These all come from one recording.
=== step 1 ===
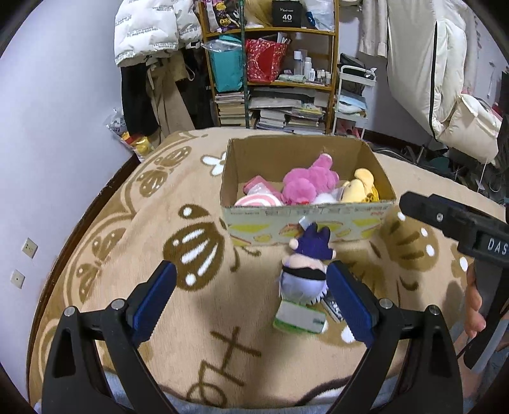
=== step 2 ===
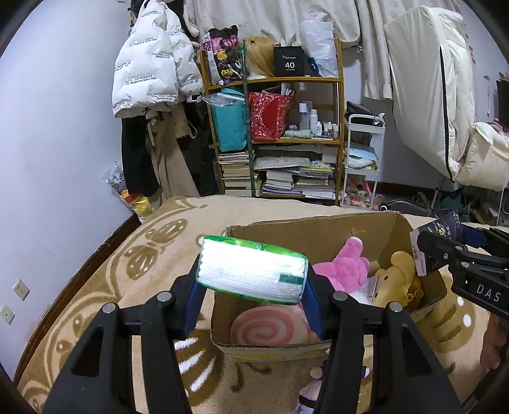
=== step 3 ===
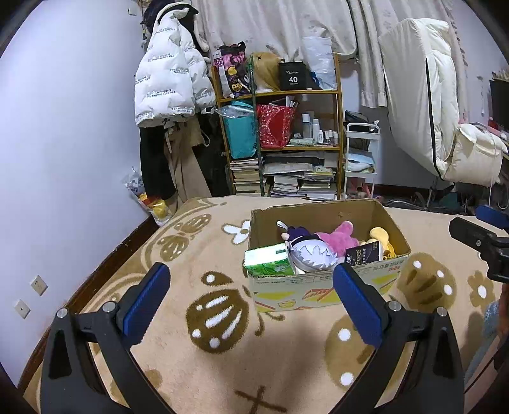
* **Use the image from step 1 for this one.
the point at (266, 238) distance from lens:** 28.5 cm
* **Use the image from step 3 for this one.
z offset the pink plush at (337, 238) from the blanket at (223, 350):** 7.9 cm
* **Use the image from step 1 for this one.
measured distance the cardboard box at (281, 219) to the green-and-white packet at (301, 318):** 12.2 cm
